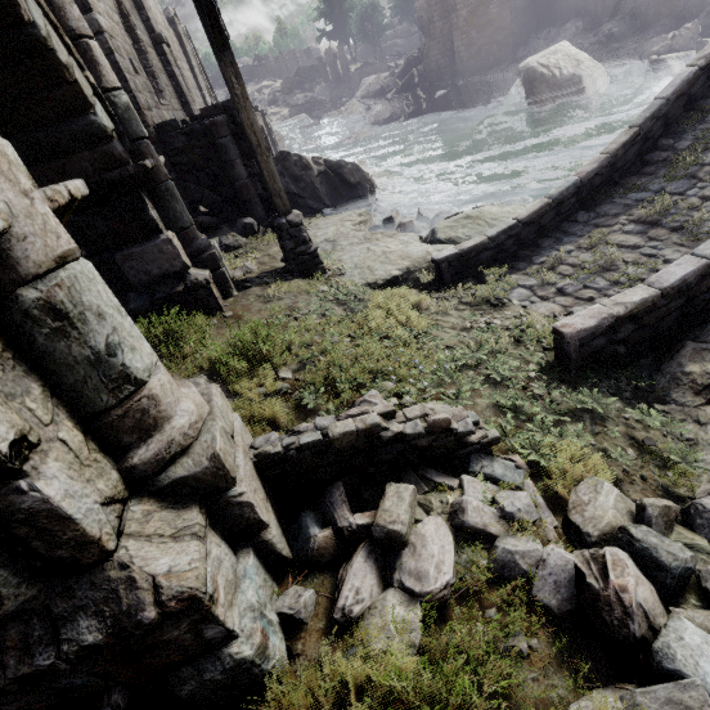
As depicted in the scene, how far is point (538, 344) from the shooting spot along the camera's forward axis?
5.84 meters

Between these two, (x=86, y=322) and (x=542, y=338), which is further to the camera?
(x=542, y=338)

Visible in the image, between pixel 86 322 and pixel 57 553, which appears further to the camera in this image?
pixel 86 322

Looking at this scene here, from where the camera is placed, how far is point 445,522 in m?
3.24

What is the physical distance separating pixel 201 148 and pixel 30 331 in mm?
10453

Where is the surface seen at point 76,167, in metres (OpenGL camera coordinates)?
(-3.75, 2.51, -5.85)

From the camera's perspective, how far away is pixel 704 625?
7.86 feet

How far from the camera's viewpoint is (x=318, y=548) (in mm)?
3116

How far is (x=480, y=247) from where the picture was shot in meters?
8.33

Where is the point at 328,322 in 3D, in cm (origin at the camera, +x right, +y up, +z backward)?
(-41, 52, -677)

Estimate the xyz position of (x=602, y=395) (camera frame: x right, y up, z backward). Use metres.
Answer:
(3.06, -0.51, -4.93)

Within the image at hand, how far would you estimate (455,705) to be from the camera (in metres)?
2.09

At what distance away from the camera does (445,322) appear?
6788 mm

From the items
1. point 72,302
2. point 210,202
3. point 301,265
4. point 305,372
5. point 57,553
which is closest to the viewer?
point 57,553

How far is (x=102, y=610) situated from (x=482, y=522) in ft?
8.29

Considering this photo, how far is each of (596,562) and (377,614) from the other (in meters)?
1.50

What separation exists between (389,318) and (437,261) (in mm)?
2127

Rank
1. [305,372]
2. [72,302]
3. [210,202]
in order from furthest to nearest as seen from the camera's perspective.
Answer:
[210,202] → [305,372] → [72,302]

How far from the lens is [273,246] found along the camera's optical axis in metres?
10.6

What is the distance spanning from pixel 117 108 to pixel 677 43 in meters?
29.8

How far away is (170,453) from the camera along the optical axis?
2.52 meters

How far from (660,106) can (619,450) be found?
7831mm

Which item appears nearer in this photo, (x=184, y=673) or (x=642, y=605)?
(x=184, y=673)
